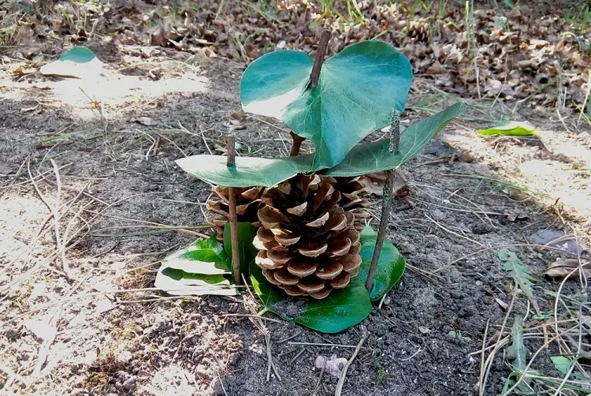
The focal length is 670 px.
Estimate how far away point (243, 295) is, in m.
0.50
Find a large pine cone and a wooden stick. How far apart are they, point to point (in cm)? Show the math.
Large pine cone: at (307, 238), depth ≈ 47.6 cm
Wooden stick: at (384, 201), depth ≈ 45.3 cm
Difference across the image ≈ 5.8 cm
Depth difference = 47.6 − 45.3 = 2.3 cm
Straight-line distance = √(difference across the image² + depth difference²) = √(5.8² + 2.3²) = 6.2 cm
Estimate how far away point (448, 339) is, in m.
0.48
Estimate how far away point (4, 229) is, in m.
0.56
